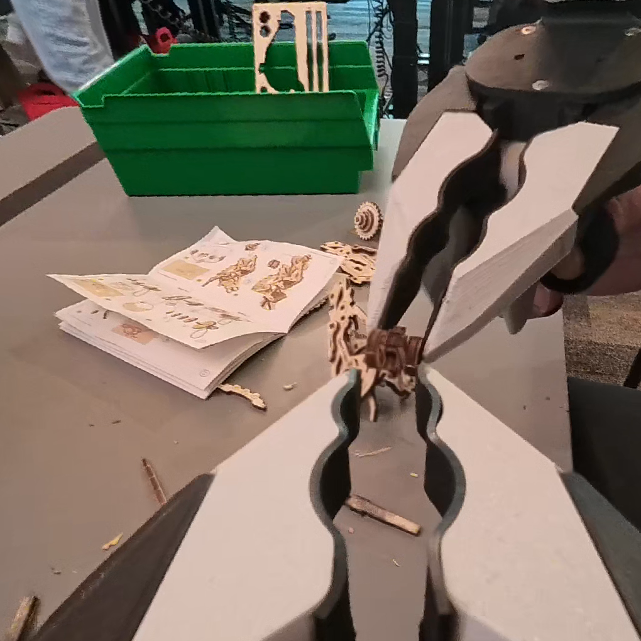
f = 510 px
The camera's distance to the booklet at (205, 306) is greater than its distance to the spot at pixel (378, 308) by 11 inches.
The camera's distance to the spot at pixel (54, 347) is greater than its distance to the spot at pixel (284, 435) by 13 inches.
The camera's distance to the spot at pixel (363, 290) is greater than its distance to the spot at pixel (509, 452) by 14 inches.
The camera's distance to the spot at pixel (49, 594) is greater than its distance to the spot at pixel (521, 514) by 7 inches.
